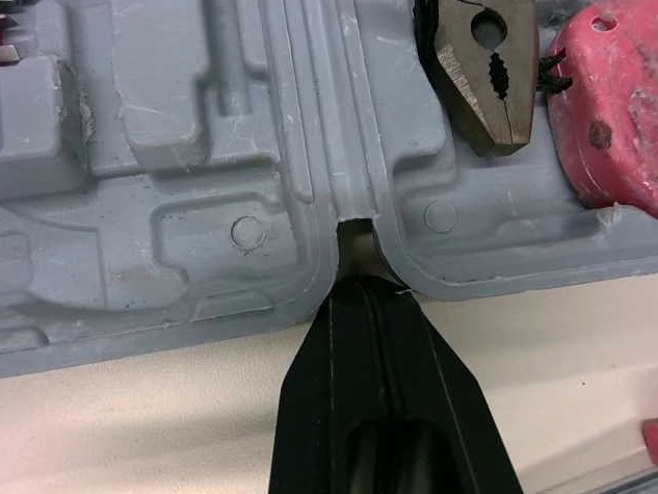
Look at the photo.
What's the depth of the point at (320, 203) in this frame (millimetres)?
82
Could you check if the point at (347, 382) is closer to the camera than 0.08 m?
Yep
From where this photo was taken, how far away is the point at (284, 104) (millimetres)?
85
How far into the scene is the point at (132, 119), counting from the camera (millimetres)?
82
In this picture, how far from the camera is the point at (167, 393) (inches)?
3.7
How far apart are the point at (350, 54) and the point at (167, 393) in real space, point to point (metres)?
0.086
